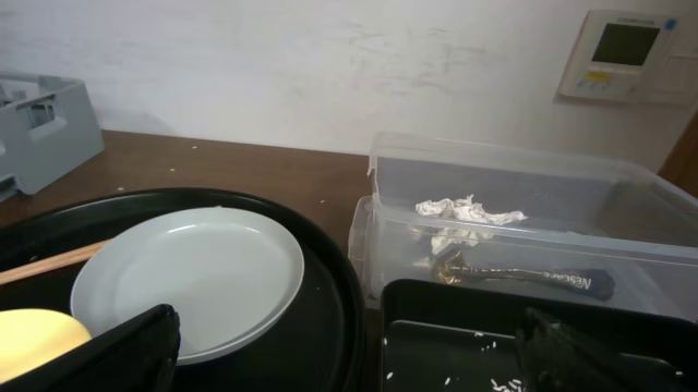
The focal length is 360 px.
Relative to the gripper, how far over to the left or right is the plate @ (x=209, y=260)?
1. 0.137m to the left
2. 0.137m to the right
1. 0.137m to the left
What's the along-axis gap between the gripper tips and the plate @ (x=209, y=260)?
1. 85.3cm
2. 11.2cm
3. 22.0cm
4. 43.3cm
3. 22.0cm
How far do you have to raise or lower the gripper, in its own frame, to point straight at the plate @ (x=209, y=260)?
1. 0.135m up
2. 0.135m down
2. 0.135m down
